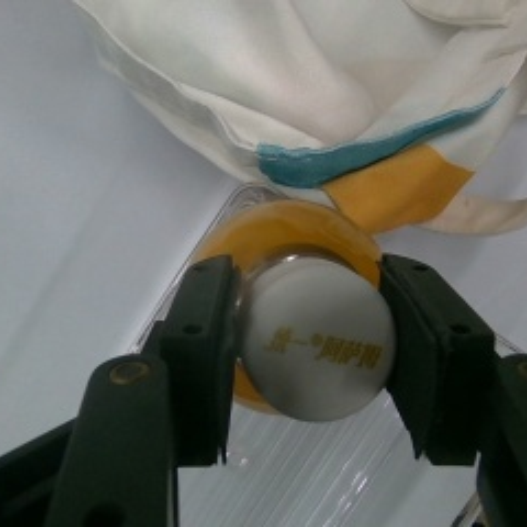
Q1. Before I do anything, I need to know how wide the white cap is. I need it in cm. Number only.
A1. 2.8

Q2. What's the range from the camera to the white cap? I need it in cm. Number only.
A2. 8.8

